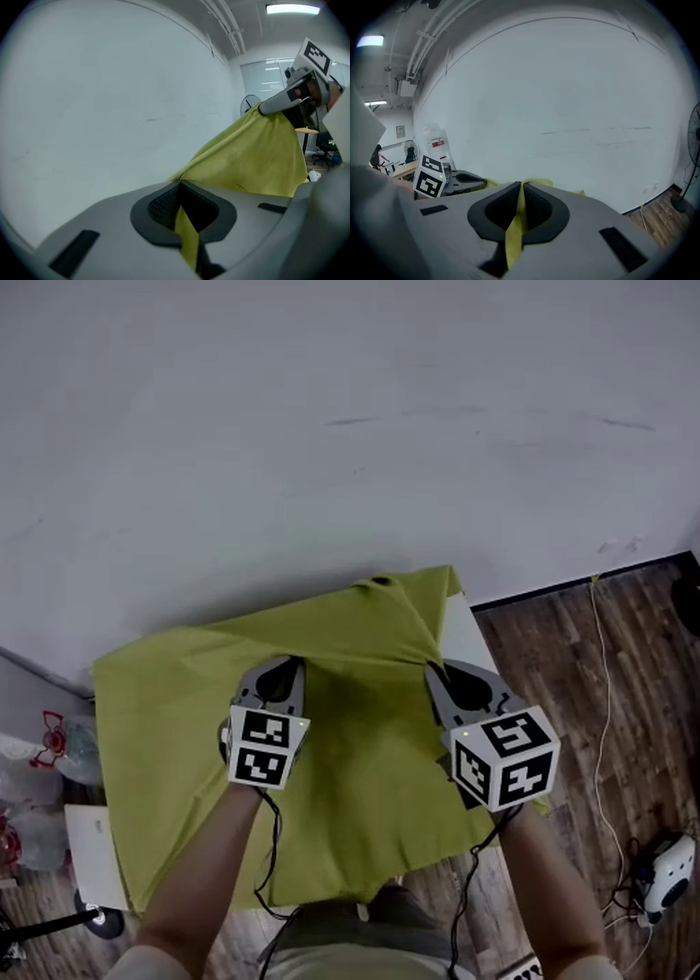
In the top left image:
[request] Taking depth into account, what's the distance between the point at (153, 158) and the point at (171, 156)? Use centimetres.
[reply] 13.4 centimetres
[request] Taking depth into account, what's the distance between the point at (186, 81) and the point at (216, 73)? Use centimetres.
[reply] 85.0 centimetres
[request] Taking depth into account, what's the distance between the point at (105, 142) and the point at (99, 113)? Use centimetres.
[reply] 13.1 centimetres
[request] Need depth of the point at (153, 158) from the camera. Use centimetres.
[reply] 49.7 centimetres
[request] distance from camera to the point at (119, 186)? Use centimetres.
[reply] 37.1 centimetres
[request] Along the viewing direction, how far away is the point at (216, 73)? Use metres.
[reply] 1.056 metres
